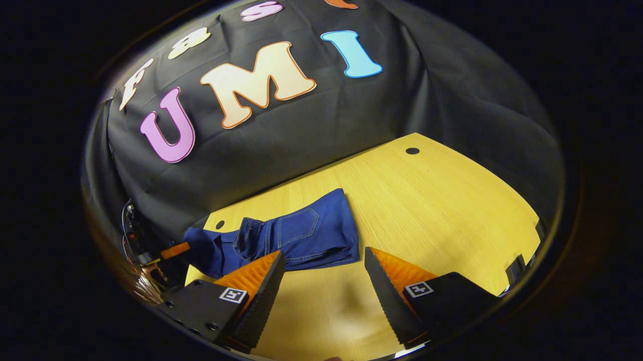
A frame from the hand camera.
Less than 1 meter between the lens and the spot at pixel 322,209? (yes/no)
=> Yes.
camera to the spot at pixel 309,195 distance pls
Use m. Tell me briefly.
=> In camera coordinates, the spot at pixel 309,195 has a depth of 0.57 meters.
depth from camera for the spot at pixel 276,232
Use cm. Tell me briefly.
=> The spot at pixel 276,232 appears at a camera distance of 42 centimeters.
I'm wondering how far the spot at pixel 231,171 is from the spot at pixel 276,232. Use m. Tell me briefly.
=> Between the spot at pixel 276,232 and the spot at pixel 231,171, the distance is 0.37 meters.
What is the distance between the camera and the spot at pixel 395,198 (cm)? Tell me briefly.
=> Along the camera's viewing axis, the spot at pixel 395,198 is 43 centimeters out.
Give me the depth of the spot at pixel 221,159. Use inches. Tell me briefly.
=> Looking through the camera, the spot at pixel 221,159 is about 22 inches away.
